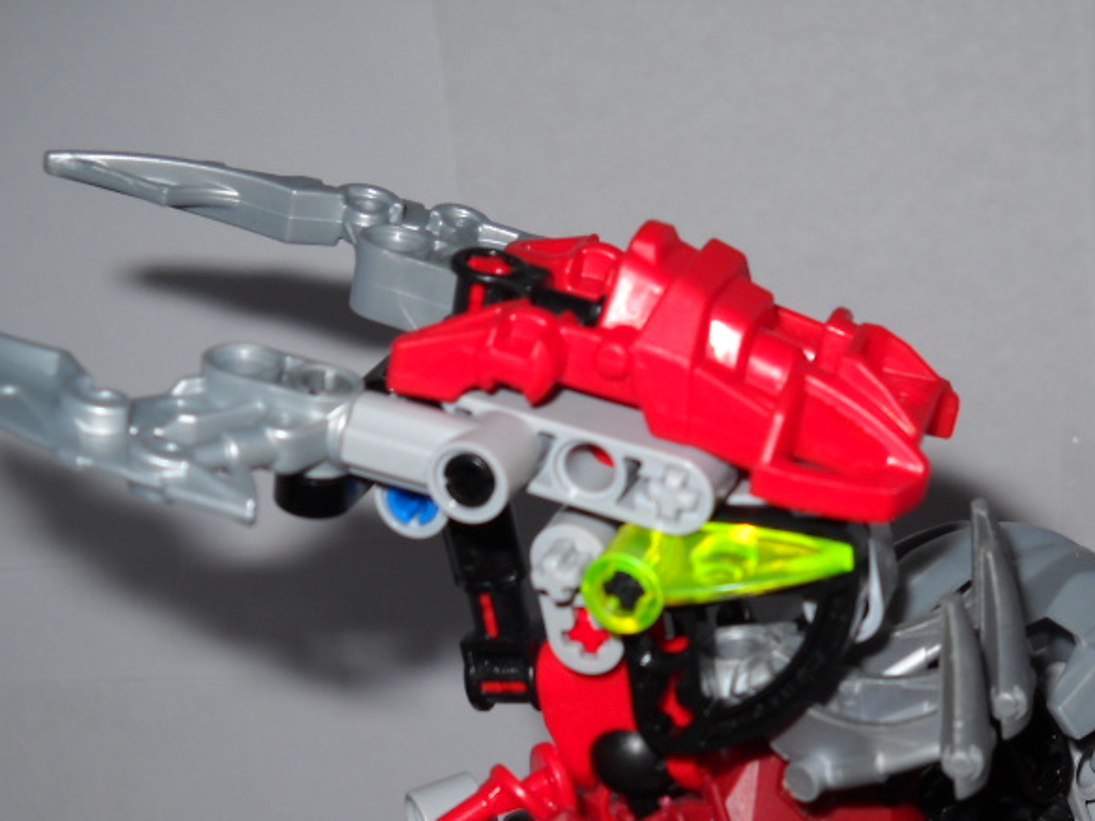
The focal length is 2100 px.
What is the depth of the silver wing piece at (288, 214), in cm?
21.9
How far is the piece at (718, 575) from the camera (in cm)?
19.3
